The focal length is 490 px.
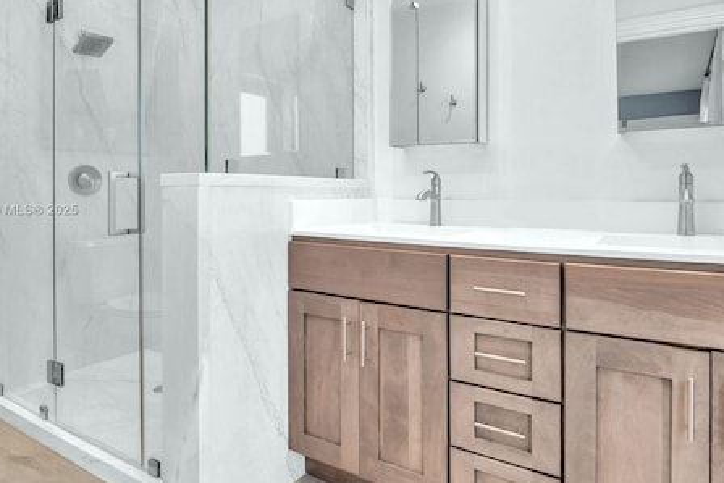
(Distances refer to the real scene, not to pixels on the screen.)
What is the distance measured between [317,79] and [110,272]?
1134 millimetres

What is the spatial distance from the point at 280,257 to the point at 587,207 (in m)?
1.06

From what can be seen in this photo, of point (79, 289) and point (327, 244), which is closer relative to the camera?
point (327, 244)

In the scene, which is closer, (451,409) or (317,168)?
(451,409)

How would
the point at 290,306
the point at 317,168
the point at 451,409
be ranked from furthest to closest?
the point at 317,168, the point at 290,306, the point at 451,409

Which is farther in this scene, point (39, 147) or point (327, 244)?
point (39, 147)

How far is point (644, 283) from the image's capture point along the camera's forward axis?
1.09 metres

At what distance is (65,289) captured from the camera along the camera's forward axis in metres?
2.18

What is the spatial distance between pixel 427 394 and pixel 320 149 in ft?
3.64

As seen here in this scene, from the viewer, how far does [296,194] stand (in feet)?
5.58

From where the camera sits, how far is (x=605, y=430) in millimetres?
1163

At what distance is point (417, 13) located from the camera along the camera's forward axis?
1929 millimetres

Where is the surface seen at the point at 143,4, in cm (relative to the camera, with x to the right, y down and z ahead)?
(-79, -86, 177)

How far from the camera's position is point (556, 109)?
1.70 m

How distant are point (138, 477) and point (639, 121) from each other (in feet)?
6.68

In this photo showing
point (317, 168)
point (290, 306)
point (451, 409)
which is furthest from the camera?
point (317, 168)

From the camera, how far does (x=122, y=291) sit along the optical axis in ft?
6.44

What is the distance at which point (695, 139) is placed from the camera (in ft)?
4.86

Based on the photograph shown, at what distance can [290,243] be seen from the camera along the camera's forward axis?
66.6 inches

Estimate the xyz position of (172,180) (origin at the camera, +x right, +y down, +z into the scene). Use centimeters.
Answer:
(-54, -18, 144)

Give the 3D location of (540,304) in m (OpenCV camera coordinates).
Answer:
(0.45, 0.16, 1.23)

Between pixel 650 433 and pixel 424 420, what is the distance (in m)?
0.58

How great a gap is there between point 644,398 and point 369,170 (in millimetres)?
1381
